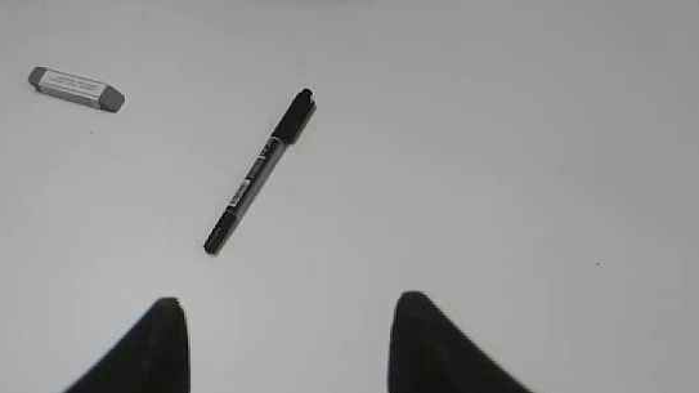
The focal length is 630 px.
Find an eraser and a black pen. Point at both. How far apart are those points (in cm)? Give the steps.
Eraser: pixel (54, 83), depth ≈ 43.8 cm
Black pen: pixel (294, 120), depth ≈ 42.7 cm
Gap across the image ≈ 16.7 cm
Depth gap = 43.8 - 42.7 = 1.1 cm
Total distance = √(gap across the image² + depth gap²) = √(16.7² + 1.1²) = 16.7 cm
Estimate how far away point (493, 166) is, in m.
0.421
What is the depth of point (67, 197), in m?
0.404
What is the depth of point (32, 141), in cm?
42.6
